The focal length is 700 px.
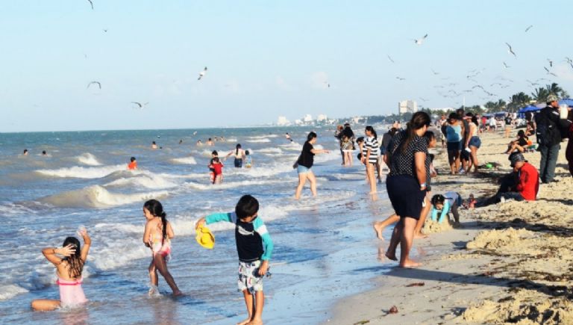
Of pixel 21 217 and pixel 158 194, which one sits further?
pixel 158 194

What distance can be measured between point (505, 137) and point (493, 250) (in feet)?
132

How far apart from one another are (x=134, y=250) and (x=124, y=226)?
2.74 m

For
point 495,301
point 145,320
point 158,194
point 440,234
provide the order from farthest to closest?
point 158,194 > point 440,234 > point 145,320 > point 495,301

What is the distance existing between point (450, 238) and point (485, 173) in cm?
975

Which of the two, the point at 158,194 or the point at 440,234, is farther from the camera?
the point at 158,194

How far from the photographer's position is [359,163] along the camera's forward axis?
3294 centimetres

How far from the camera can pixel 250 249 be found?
18.9ft

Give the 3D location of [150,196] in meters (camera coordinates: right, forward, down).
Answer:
(-4.11, 21.09, 1.01)

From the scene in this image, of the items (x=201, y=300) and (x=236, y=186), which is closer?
(x=201, y=300)

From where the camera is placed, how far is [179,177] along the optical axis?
31.3 metres

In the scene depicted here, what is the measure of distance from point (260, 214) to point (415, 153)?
782cm

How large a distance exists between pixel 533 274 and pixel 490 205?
17.5ft

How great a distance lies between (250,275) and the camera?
581 centimetres

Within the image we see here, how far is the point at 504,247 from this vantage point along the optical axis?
749 cm

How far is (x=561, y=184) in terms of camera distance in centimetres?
1288

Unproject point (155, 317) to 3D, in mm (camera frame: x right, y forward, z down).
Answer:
(-1265, 6754, 1499)

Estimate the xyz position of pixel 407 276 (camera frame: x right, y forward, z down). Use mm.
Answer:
(1196, 6895, 1119)

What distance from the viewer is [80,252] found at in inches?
302

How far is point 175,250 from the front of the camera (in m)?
10.8

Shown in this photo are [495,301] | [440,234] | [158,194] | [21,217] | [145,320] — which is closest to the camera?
[495,301]

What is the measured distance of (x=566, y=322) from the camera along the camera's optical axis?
4.32 m

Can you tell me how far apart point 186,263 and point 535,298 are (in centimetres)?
553
